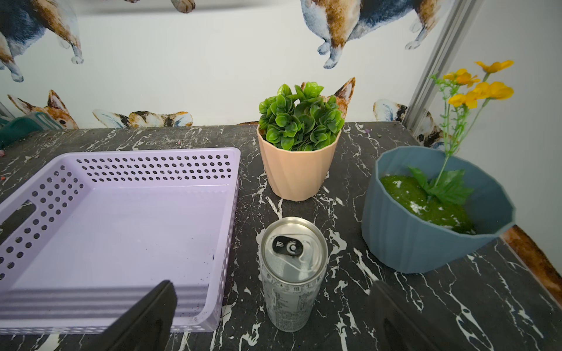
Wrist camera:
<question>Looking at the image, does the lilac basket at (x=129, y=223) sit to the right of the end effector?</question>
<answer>no</answer>
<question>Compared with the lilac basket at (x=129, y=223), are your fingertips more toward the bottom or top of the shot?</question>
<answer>The fingertips are nearer the bottom of the shot than the lilac basket at (x=129, y=223).</answer>
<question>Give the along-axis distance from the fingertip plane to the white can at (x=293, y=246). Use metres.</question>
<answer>The white can at (x=293, y=246): 0.058 m.</answer>
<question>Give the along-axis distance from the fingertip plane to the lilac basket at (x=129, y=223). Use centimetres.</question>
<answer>The lilac basket at (x=129, y=223) is 22.0 cm ahead.</answer>
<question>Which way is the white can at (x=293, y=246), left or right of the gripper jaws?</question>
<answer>Right for the white can at (x=293, y=246).</answer>
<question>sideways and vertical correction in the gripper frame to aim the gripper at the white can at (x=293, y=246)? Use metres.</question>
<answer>Move the gripper 0.016 m right and 0.030 m down.</answer>
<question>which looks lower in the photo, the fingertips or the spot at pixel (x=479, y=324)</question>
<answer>The spot at pixel (x=479, y=324) is lower in the photo.</answer>
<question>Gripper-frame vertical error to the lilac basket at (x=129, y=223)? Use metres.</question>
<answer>Go 0.140 m down.</answer>
